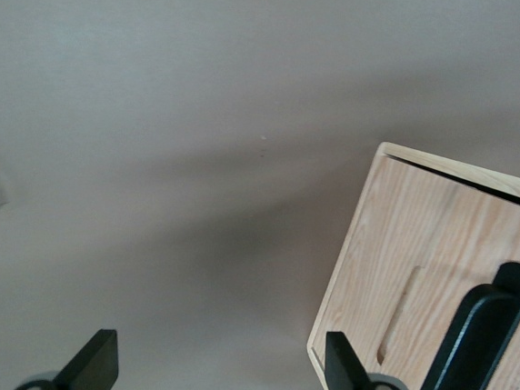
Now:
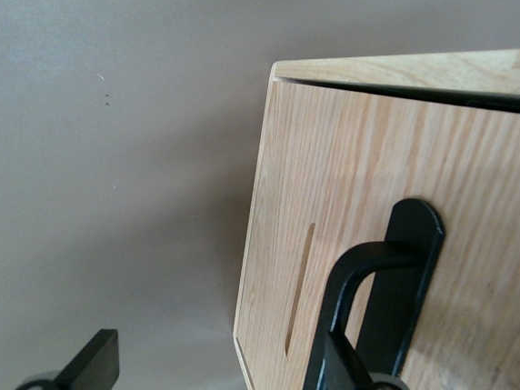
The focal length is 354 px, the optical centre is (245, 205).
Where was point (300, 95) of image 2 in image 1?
[413, 174]
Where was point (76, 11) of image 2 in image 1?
[259, 92]
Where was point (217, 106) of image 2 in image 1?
[336, 167]
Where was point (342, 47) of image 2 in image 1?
[432, 136]
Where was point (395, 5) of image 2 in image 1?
[476, 110]
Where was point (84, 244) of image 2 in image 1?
[218, 254]
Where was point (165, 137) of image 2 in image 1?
[294, 184]
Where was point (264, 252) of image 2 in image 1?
[356, 281]
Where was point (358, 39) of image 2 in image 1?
[445, 131]
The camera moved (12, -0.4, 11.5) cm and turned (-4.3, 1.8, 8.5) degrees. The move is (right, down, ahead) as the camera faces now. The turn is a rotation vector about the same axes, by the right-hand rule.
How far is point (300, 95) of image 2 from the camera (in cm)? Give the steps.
In image 1: (413, 174)
Lens distortion: small
Without the rotation = (413, 174) rotated by (4.3, -1.8, -8.5) degrees = (393, 124)
Parallax in x = 393 - 300 = 93 px
Pixels from centre = 393 - 245 = 148 px
Depth = (focal length * move right - pixels from centre * move ahead) / parallax = (354 * 12 - 148 * 11.5) / 93 = (4248 - 1702) / 93 = 2546 / 93 = 27.4 cm
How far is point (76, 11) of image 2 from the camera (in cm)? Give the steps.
In image 1: (259, 92)
Lens distortion: small
Without the rotation = (259, 92) rotated by (4.3, -1.8, -8.5) degrees = (229, 62)
Parallax in x = 229 - 76 = 153 px
Pixels from centre = 229 - 245 = -16 px
Depth = (focal length * move right - pixels from centre * move ahead) / parallax = (354 * 12 - (-16) * 11.5) / 153 = (4248 - (-184)) / 153 = 4432 / 153 = 29.0 cm
